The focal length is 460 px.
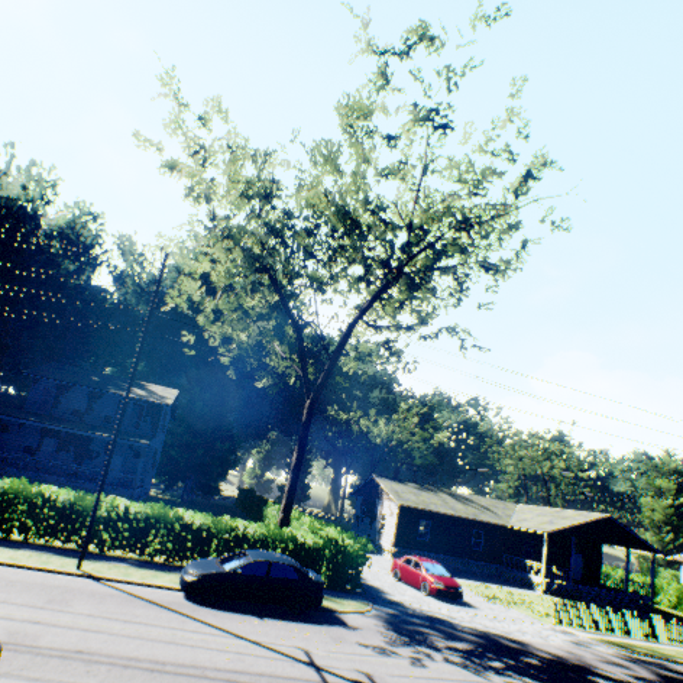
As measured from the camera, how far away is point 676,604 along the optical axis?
41.0 m

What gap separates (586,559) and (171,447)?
4493 centimetres

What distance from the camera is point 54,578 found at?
1316 centimetres

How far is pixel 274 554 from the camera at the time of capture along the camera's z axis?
51.9 ft

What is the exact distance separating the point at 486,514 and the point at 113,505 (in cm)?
3240

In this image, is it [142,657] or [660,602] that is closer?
[142,657]

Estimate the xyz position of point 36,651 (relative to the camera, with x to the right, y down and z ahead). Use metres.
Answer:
(-6.09, 6.22, 8.23)

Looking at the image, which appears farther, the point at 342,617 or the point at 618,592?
the point at 618,592

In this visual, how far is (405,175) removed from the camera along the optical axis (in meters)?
19.8

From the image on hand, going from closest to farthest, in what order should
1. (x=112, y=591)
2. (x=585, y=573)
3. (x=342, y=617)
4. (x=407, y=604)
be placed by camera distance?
1. (x=112, y=591)
2. (x=342, y=617)
3. (x=407, y=604)
4. (x=585, y=573)

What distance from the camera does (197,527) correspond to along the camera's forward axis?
18523 mm

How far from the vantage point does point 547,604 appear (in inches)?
1163

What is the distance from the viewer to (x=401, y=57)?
1699 cm

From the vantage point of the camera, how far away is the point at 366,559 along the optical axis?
20.6 metres

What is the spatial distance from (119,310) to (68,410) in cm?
2790

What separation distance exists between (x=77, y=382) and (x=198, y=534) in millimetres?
22746

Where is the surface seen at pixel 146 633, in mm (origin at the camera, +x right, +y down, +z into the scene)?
(-4799, 7208, 10408)

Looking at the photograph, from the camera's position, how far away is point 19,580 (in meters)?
12.2

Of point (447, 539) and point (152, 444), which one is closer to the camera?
point (152, 444)

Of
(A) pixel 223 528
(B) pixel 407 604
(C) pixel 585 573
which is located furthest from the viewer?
(C) pixel 585 573

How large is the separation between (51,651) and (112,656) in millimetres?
1180

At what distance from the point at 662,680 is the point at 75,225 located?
237ft

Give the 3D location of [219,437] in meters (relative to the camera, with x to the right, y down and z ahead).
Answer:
(-15.34, 12.23, 55.53)
